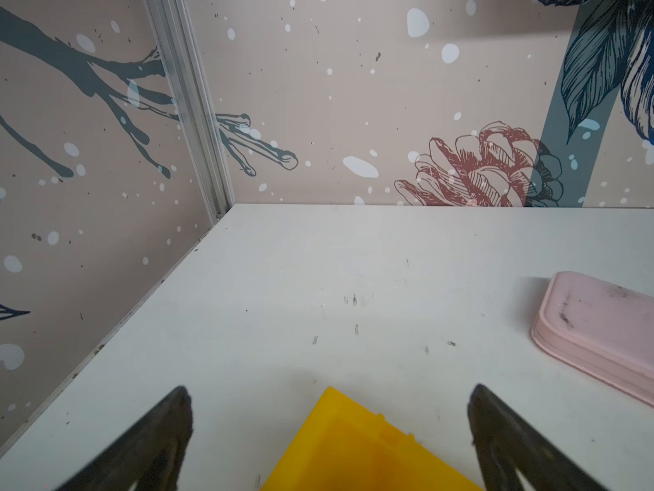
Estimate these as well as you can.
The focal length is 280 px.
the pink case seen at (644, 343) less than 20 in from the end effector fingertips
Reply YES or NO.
YES
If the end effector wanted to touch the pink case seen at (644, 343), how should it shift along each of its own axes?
right by 9.0 in, down by 2.5 in, forward by 3.2 in
